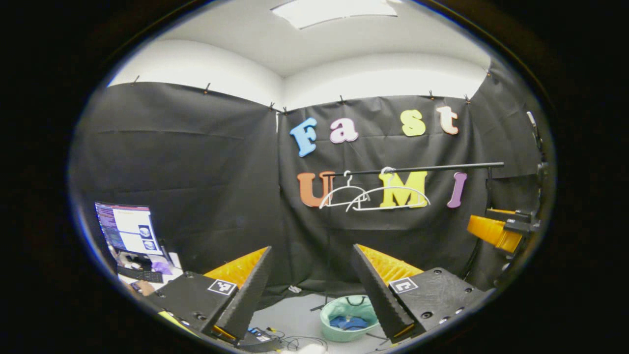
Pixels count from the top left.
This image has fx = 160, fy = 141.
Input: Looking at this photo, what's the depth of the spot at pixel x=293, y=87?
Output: around 173.6 cm
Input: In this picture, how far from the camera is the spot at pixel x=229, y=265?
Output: around 10.3 cm
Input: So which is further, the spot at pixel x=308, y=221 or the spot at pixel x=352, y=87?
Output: the spot at pixel x=352, y=87
